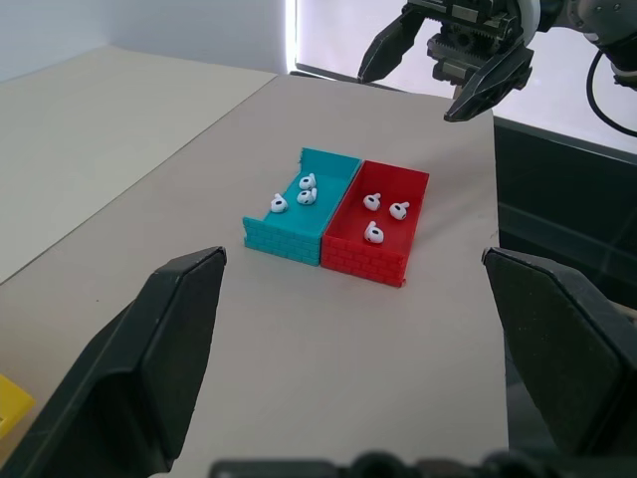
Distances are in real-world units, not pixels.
What's the straight distance from the spot at <566, 285> over to the spot at <243, 233>? Tell me briefly.
About 30.7 cm.
Which has more distance from the camera: the spot at <566, 285> or the spot at <355, 143>? Tell me briefly.
The spot at <355, 143> is the more distant one.
Tell me how far it is between the spot at <355, 143> and the spot at <272, 244>. Tell me briefly.
Around 23.0 cm.
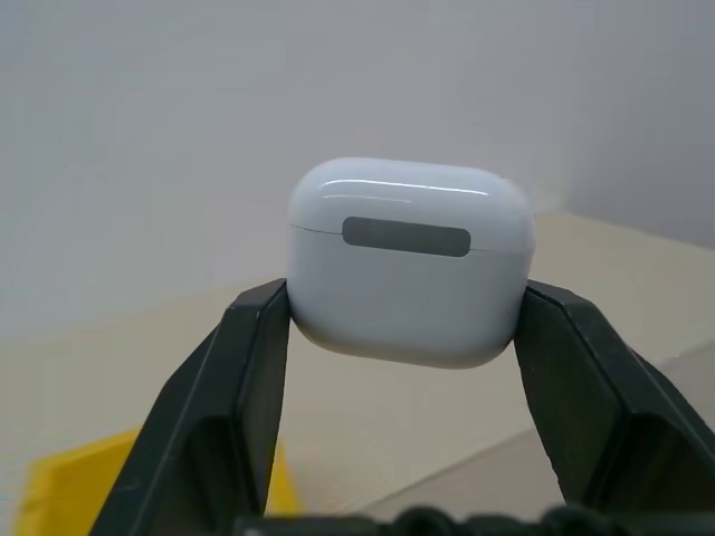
What's the straight distance from the spot at <635, 369> over to the spot at <349, 297>? Tell me briefly.
About 5.0 cm.
Which has more distance from the camera: the spot at <366, 227> or the spot at <635, 369>? Tell me briefly.
The spot at <366, 227> is the more distant one.
Tell me how far it is between the spot at <486, 284> and the spot at <362, 278>. Tell me briefly.
Around 2.4 cm.
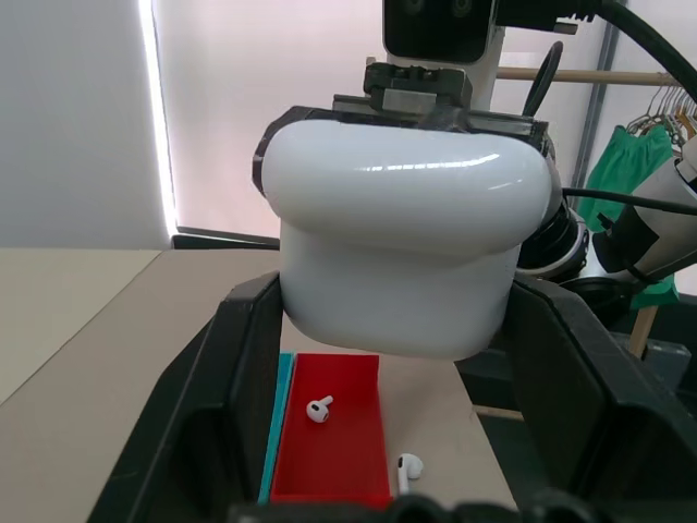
What's the straight distance from the spot at <587, 275> over to the spot at <313, 244>? Tell me briefly.
About 28.2 cm.
Which has more distance from the camera: the spot at <571, 374> or the spot at <517, 381>? Tell me briefly.
The spot at <517, 381> is the more distant one.
Tell me how far it is between the spot at <586, 494> and the spot at <224, 388>. Tell me briefly.
Around 5.8 cm.
